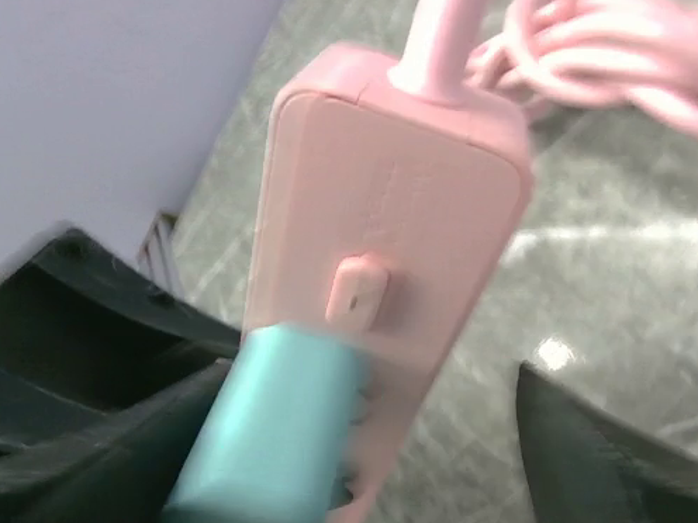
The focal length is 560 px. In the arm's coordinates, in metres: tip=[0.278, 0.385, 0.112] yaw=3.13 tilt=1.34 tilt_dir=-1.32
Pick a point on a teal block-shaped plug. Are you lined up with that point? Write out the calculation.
Teal block-shaped plug: pixel (269, 454)
Where the gripper would land, going straight down: (572, 418)
Offset right in the image ≈ 0.021 m (as if seen from straight overhead; perspective puts the point's pixel left of the landing spot)
Offset up in the image ≈ -0.024 m
Image right, in the arm's axes = (cos(yaw), sin(yaw)) = (cos(3.13), sin(3.13)) = (-1.000, 0.012)
Image up, in the arm's axes = (-sin(yaw), cos(yaw)) = (-0.012, -1.000)
Move = offset right × image right + offset up × image up = 0.021 × (-1.000, 0.012) + (-0.024) × (-0.012, -1.000) = (-0.021, 0.024) m
Target = tip + move = (0.278, 0.385) + (-0.021, 0.024) = (0.257, 0.409) m
Length of the move = √((-0.021)² + 0.024²) = 0.032 m
Lined up (within 0.02 m)? 0.032 ≥ 0.02, so no
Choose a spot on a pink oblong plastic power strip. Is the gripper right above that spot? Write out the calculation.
Pink oblong plastic power strip: pixel (396, 215)
Where the gripper would land, going straight down: (572, 418)
Offset right in the image ≈ 0.047 m (as if seen from straight overhead; perspective puts the point's pixel left of the landing spot)
Offset up in the image ≈ 0.018 m
Image right, in the arm's axes = (cos(yaw), sin(yaw)) = (cos(3.13), sin(3.13)) = (-1.000, 0.012)
Image up, in the arm's axes = (-sin(yaw), cos(yaw)) = (-0.012, -1.000)
Move = offset right × image right + offset up × image up = 0.047 × (-1.000, 0.012) + 0.018 × (-0.012, -1.000) = (-0.047, -0.017) m
Target = tip + move = (0.278, 0.385) + (-0.047, -0.017) = (0.231, 0.368) m
Length of the move = √((-0.047)² + (-0.017)²) = 0.050 m
Lined up (within 0.02 m)? 0.050 ≥ 0.02, so no
